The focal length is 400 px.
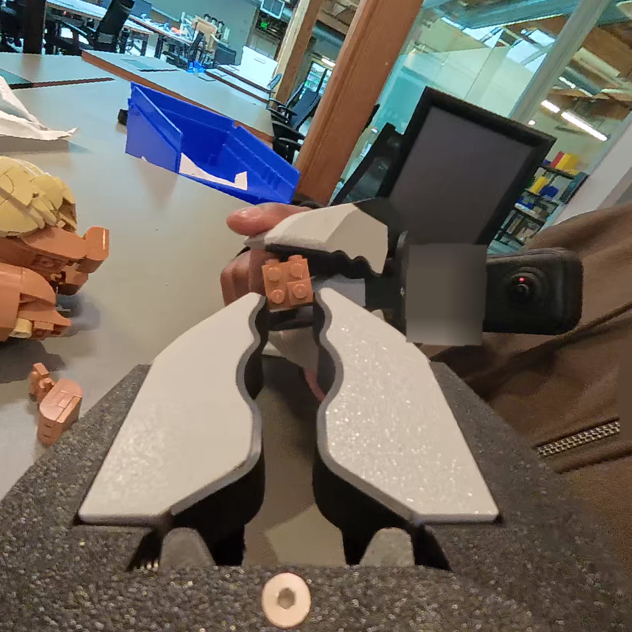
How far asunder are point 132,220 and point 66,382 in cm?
24.2

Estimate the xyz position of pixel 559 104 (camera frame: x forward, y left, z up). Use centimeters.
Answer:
(443.5, -248.0, 219.0)

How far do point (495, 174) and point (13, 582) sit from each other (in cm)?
87.1

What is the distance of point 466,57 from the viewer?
12.821 feet

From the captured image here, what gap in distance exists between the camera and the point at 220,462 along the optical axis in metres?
0.070

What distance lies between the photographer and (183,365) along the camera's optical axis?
9.2 cm

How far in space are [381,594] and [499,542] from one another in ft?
0.071

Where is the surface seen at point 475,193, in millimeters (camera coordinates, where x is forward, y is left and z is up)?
(801, -297, 234)

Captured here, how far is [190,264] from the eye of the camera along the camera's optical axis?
1.170ft

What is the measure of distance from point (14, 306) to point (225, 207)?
1.234ft

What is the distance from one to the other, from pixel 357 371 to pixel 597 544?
0.162 feet

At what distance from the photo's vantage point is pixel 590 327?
0.762 feet

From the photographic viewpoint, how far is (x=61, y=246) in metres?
0.202

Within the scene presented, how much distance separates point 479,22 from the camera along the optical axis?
4509 millimetres

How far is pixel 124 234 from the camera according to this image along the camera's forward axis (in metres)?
0.348

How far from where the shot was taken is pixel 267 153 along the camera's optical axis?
0.746 metres

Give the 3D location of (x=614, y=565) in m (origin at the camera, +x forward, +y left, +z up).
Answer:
(0.059, -0.042, -0.035)
